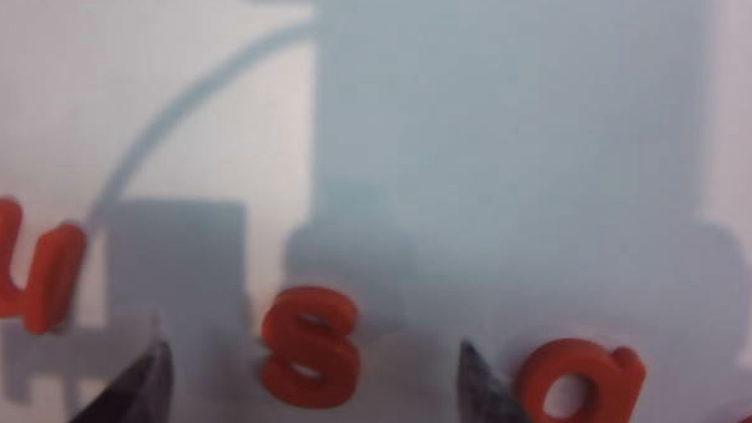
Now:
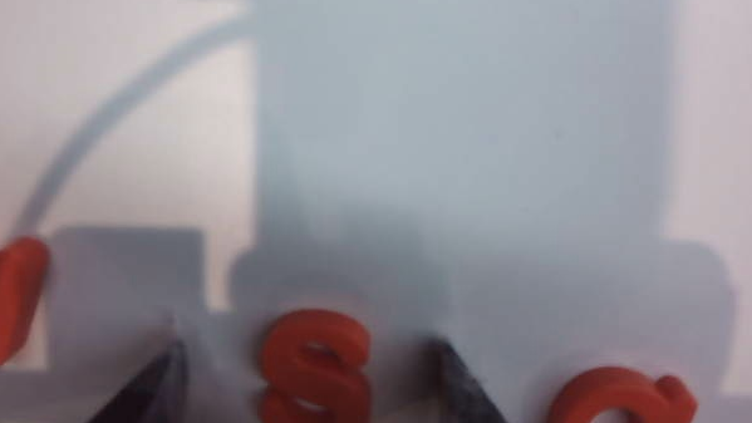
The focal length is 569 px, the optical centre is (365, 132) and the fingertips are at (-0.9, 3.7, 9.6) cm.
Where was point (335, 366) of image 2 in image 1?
[326, 334]
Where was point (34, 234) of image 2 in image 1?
[74, 218]
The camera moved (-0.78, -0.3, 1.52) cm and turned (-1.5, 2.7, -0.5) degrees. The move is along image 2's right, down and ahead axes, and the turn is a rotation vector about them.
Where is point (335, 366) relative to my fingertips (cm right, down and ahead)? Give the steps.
In image 1: (326, 334)
Lens distortion: small
Without the rotation = (326, 334) rotated by (1.5, -2.7, 0.5) degrees = (298, 318)
Disparity in y = 318 - 366 = -48 px
Pixels from centre = 318 - 132 = 186 px
Depth = (focal length × move down - pixels from centre × move ahead) / disparity = (569 × (-0.3) - 186 × 1.52) / (-48) = (-170.7 - 282.72) / (-48) = -453.42 / (-48) = 9.4 cm
Right of the camera = (x - centre x) × depth / focal length = (335 - 365) × 9.4 / 569 = -0.5 cm
Down from the camera = (y - centre y) × depth / focal length = (366 - 132) × 9.4 / 569 = 3.9 cm
From the fingertips = (right, down, depth) - fingertips = (-0.5, 3.9, 9.4) - (-0.9, 3.7, 9.6) = (0.4, 0.2, -0.2) cm
Between the fingers? yes
